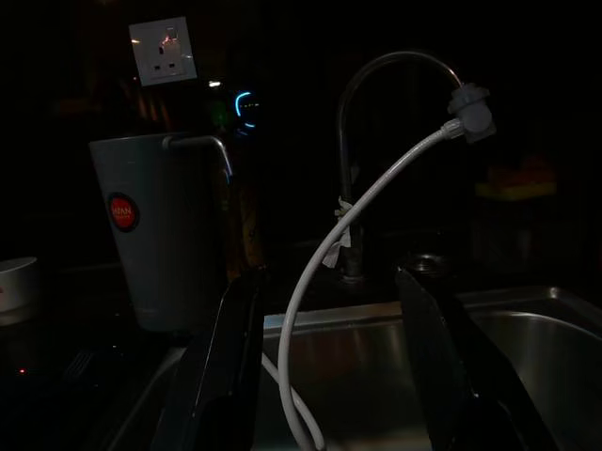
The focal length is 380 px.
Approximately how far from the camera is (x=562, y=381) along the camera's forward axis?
43.8 cm

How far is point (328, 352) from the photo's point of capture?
1.626ft

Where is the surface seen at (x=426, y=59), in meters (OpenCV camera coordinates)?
(0.142, -0.177, 0.429)

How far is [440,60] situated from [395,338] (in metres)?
0.336

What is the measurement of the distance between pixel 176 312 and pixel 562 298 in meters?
0.487

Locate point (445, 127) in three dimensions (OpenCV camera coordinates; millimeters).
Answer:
(150, -93, 395)

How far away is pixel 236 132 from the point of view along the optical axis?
1.719ft

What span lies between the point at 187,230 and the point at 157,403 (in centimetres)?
19.6

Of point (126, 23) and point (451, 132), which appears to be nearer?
point (451, 132)

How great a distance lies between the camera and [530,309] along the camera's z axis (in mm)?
480

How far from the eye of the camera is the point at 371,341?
1.618 feet

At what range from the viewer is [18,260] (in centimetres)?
59.9

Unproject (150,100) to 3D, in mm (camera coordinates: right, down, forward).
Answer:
(-219, -173, 564)

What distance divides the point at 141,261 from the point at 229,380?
424 millimetres

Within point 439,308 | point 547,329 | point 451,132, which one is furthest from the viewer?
point 547,329

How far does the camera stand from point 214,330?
7.7cm

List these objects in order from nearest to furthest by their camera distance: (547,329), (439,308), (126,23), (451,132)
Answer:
(439,308)
(451,132)
(547,329)
(126,23)

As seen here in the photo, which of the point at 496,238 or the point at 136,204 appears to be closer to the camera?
the point at 136,204

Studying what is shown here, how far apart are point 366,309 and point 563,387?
0.238 m

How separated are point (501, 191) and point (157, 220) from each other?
1.419 ft

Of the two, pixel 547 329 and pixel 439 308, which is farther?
pixel 547 329

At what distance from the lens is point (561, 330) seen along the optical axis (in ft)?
1.472

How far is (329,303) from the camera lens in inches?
20.55
